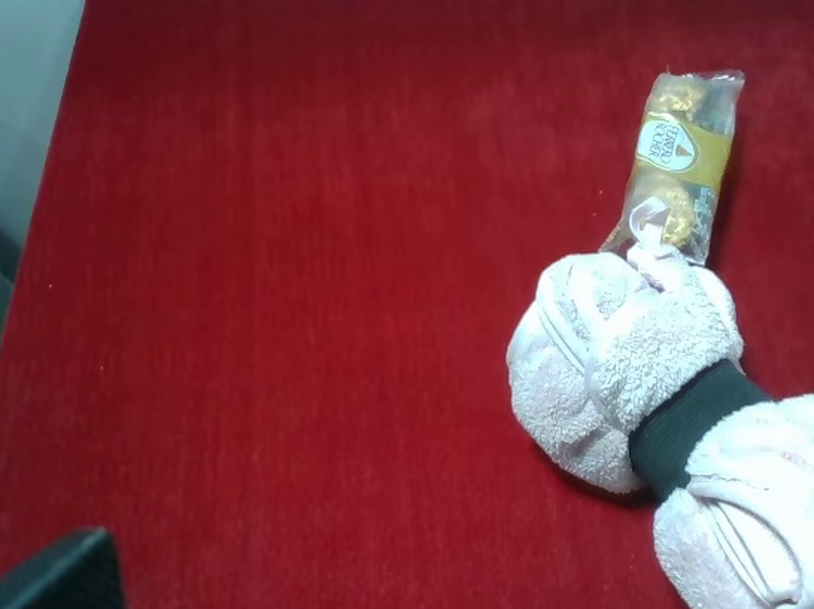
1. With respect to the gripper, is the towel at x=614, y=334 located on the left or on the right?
Right
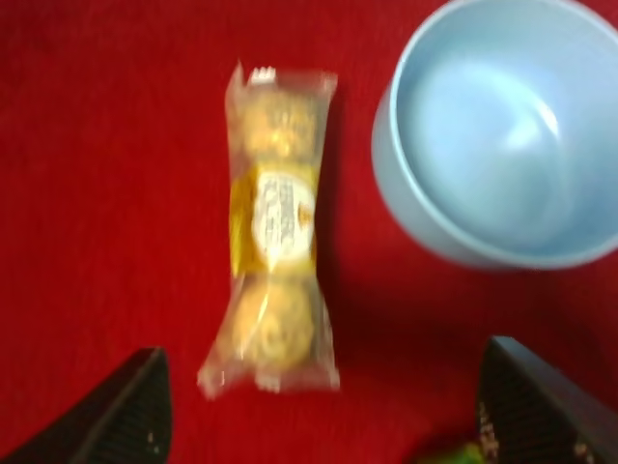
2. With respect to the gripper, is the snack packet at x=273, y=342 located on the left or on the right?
Left
